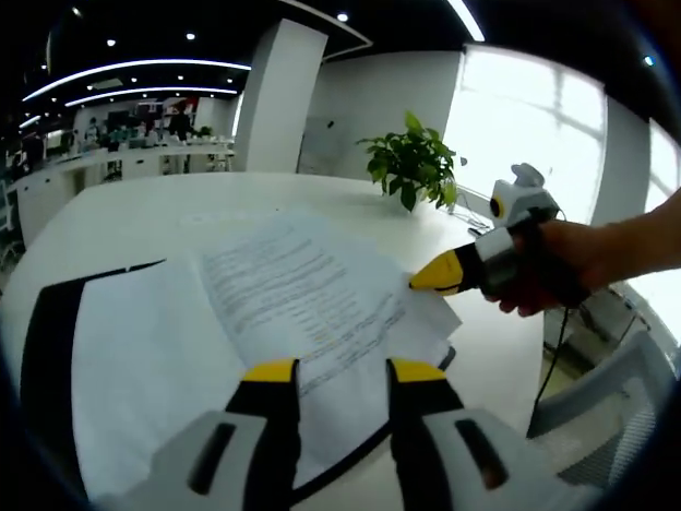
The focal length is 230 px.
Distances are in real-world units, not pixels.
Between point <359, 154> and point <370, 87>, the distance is 106 centimetres.
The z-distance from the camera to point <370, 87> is 261 centimetres.
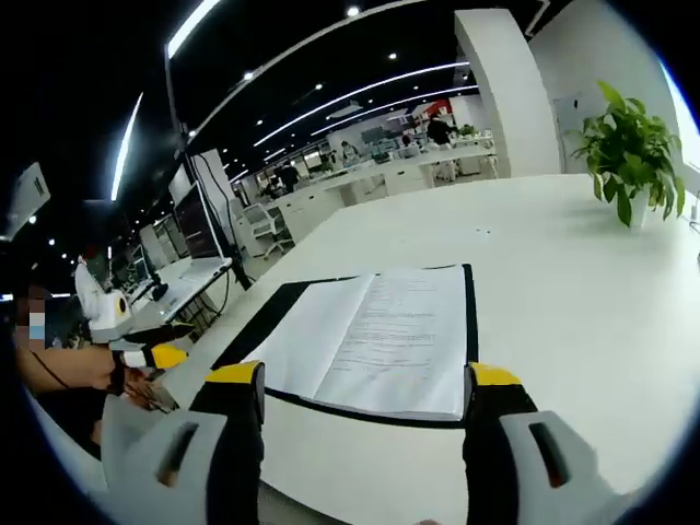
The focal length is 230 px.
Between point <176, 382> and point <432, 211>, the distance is 91 centimetres.
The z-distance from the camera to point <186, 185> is 322 centimetres.
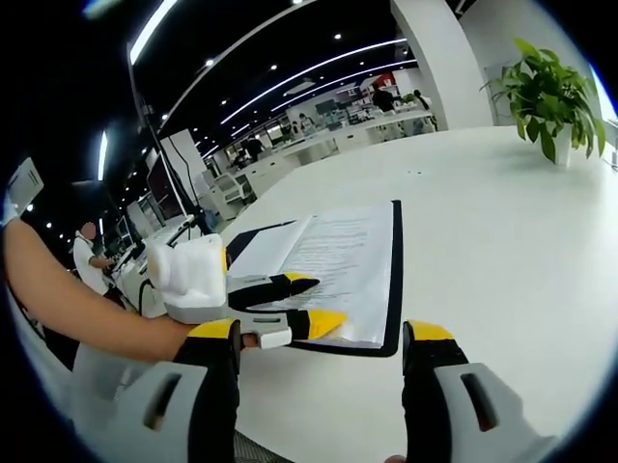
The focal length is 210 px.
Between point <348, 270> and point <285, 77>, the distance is 560 centimetres.
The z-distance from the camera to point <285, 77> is 400 centimetres.
